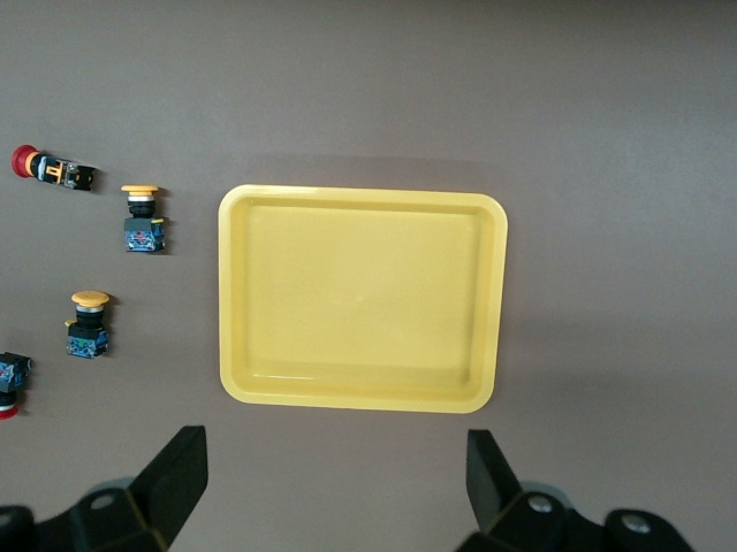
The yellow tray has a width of 0.331 metres.
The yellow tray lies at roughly 0.553 metres from the camera.
